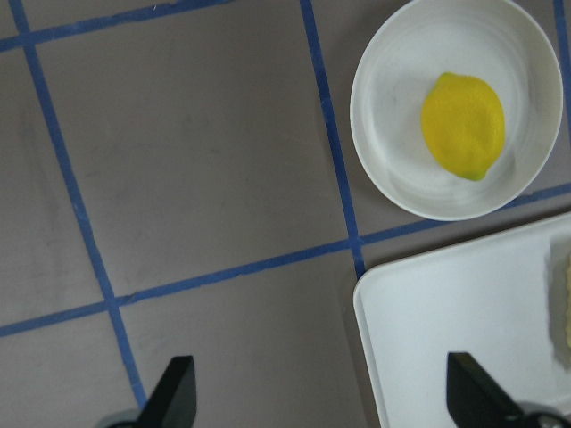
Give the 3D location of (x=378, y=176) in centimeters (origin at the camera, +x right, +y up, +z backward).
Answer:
(8.3, 3.4, -37.6)

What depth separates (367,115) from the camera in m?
0.377

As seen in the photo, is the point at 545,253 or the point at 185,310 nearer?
the point at 185,310

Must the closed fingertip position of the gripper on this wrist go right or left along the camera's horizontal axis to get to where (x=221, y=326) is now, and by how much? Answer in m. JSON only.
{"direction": "left", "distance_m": 0.076}

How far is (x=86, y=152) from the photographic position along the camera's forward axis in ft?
1.191

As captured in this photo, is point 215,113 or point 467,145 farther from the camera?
point 215,113

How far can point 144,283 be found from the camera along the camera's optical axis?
0.389m

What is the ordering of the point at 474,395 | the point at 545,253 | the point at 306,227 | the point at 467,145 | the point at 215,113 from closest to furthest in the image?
the point at 474,395 < the point at 467,145 < the point at 215,113 < the point at 306,227 < the point at 545,253

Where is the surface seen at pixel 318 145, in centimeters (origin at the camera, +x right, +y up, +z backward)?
(2.8, 6.3, -38.3)

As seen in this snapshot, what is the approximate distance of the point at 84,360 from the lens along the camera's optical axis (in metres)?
0.396

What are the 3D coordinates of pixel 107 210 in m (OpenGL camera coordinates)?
(-0.162, 0.003, -0.374)

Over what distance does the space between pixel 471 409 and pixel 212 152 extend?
30.1cm

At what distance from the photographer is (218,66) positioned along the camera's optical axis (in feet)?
1.188

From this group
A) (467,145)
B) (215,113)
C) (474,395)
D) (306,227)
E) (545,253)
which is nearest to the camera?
(474,395)

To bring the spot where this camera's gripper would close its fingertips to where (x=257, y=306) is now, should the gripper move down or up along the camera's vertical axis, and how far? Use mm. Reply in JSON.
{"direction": "down", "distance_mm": 32}

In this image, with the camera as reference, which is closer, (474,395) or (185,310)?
(474,395)

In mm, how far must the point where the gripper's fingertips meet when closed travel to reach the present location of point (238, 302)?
250

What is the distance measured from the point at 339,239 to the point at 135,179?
19.7 centimetres

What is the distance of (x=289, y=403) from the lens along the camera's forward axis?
42.6cm

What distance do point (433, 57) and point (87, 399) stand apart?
1.509ft

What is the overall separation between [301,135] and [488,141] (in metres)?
0.157

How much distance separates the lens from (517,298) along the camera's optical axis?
0.430 metres

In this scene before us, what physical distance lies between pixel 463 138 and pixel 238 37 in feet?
0.682

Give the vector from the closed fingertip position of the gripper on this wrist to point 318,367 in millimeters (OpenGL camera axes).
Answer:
(20, -99, -262)

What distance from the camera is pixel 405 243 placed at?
40.9 cm

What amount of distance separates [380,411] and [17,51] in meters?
0.479

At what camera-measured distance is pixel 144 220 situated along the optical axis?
1.243 feet
